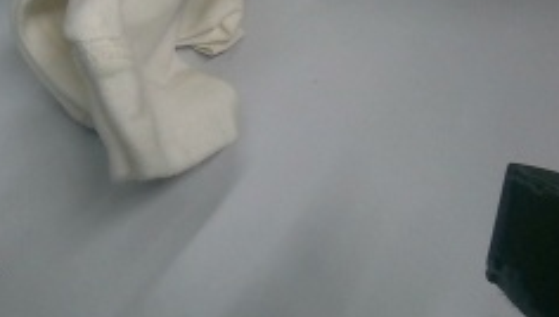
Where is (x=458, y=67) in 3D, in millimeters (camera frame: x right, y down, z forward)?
(73, -38, 228)

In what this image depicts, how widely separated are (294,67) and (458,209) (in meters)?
0.078

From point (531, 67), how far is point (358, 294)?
141 mm

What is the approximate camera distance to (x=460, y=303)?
168mm

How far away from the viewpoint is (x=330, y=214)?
17.2cm

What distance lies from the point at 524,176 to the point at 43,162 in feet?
0.425

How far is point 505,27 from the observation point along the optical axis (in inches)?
9.93

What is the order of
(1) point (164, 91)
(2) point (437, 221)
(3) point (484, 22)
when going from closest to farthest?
1. (1) point (164, 91)
2. (2) point (437, 221)
3. (3) point (484, 22)

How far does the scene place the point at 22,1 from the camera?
0.136 m

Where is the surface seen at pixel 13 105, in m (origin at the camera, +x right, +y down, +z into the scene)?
(-0.089, -0.018, 0.161)

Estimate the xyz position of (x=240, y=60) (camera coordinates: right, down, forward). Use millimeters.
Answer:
(-16, -38, 199)

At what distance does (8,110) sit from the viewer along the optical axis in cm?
15.9

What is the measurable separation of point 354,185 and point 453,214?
35mm

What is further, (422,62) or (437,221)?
(422,62)

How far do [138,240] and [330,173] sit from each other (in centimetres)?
6.9

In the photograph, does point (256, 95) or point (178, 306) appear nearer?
point (178, 306)

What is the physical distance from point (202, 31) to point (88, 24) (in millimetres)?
74

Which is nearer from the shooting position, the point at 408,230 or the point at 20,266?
the point at 20,266

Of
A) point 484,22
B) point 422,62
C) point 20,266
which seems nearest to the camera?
point 20,266

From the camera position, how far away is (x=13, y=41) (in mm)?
174

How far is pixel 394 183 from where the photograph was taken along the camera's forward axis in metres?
0.186

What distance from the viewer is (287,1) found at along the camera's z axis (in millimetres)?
225

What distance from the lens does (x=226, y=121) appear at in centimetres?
16.7
